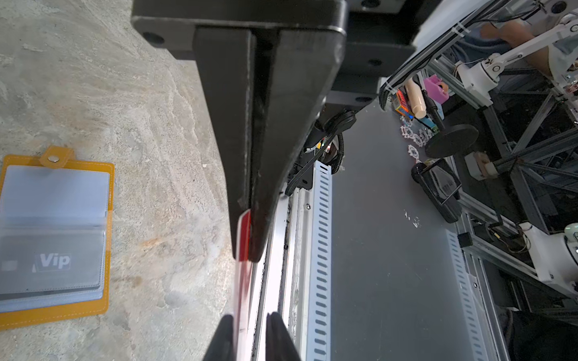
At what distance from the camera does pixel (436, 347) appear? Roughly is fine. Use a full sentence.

Pixel (436, 347) has a depth from the camera of 52 centimetres.

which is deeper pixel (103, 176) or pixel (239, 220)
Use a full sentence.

Seen from the camera, of pixel (103, 176) and pixel (239, 220) the further one is pixel (103, 176).

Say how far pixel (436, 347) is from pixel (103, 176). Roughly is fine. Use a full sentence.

The vector from pixel (436, 347) to pixel (103, 176) has a length of 59 centimetres.

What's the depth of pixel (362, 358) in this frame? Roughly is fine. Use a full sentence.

The distance between the camera and pixel (362, 358) comes out to 42 centimetres.

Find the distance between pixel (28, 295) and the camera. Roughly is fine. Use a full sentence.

Pixel (28, 295) is at a depth of 22 centimetres.

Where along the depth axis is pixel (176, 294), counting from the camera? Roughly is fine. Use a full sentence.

The distance between the camera and pixel (176, 294) comes out to 30 centimetres.

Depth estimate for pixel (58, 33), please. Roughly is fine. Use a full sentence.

The distance between the camera and pixel (58, 33) comes out to 33 centimetres.

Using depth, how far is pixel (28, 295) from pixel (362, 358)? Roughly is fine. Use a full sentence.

The distance separating pixel (28, 295) and pixel (362, 358) is roughly 42 centimetres.

